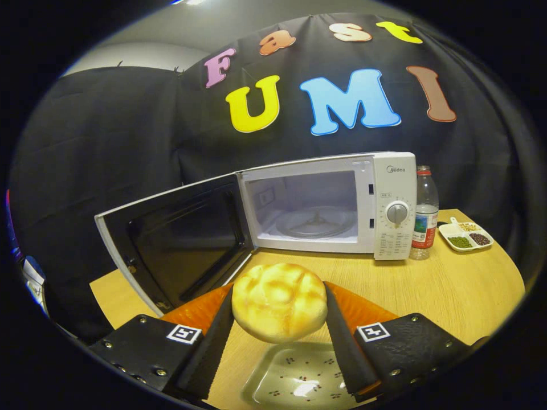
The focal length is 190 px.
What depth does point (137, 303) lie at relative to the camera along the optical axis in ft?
0.973

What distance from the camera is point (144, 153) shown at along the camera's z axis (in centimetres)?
84.8

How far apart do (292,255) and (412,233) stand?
275mm

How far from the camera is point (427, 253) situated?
28.0cm

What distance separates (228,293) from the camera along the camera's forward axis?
0.122m

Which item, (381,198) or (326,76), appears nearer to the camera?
(381,198)

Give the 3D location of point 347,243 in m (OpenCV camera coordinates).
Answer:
(0.160, 0.094, 0.371)

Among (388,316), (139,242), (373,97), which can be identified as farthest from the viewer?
(373,97)

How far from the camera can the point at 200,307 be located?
0.096 meters

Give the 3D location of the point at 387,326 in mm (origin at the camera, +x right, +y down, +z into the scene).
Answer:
(54, 66, 58)

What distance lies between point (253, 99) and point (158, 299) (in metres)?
0.902

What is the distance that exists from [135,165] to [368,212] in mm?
1101

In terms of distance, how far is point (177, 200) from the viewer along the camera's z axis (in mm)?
251

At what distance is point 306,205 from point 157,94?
126.1cm

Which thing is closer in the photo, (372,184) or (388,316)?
(388,316)

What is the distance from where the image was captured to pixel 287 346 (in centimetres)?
18.2

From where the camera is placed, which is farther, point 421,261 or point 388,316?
point 421,261

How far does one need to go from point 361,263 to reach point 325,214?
0.223 m

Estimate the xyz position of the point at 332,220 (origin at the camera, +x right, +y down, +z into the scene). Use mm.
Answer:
(158, 48, 482)

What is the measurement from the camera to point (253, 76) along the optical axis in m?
0.705

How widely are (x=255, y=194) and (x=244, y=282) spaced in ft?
1.242

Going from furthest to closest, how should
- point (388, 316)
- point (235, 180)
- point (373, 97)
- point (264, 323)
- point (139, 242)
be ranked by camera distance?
point (373, 97) → point (235, 180) → point (139, 242) → point (264, 323) → point (388, 316)

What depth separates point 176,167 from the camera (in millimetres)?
1018
